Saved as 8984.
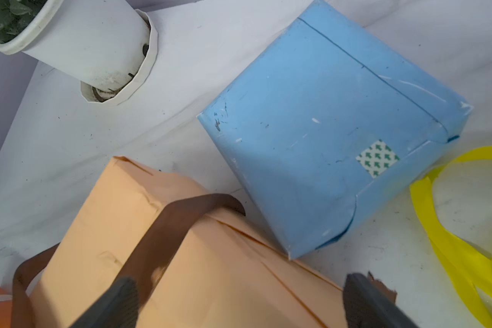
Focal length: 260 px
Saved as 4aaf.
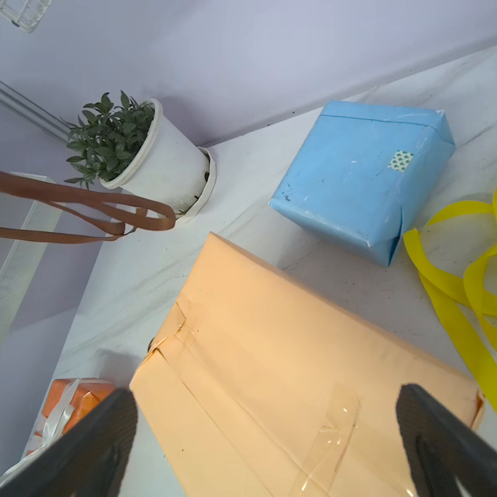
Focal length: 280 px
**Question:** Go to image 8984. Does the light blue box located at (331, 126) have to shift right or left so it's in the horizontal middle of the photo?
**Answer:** Left.

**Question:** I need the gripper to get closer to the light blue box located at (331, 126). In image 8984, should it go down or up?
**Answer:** Up.

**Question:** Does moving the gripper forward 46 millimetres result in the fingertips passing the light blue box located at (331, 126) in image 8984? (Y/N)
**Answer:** N.

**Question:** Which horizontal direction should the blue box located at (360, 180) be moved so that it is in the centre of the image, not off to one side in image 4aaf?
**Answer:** Left.

